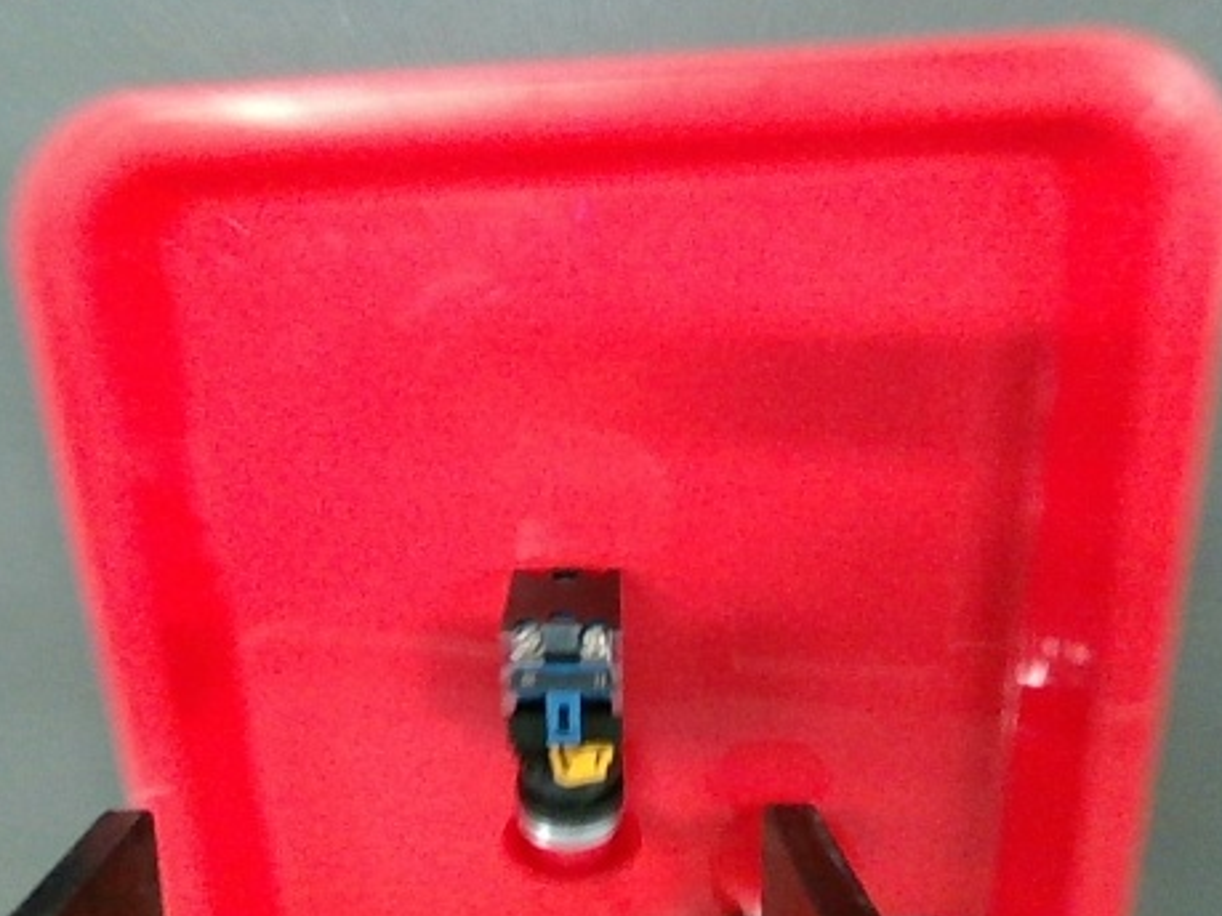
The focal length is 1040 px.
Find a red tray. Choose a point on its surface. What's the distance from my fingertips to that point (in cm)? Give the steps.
Where the fingertips would meet: at (465, 875), depth ~ 16.4 cm
Red tray: at (126, 501), depth ~ 25.9 cm
Forward = object depth - fingertip depth = 25.9 - 16.4 = 9.5 cm
Right of the fingertips ~ -9.1 cm
Down from the fingertips ~ -5.8 cm
Distance = sqrt(forward**2 + right**2 + down**2) = sqrt(9.5**2 + (-9.1)**2 + (-5.8)**2) = 14.4 cm
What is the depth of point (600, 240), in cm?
25.2
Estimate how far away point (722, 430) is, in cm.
26.5
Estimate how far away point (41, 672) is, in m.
0.304
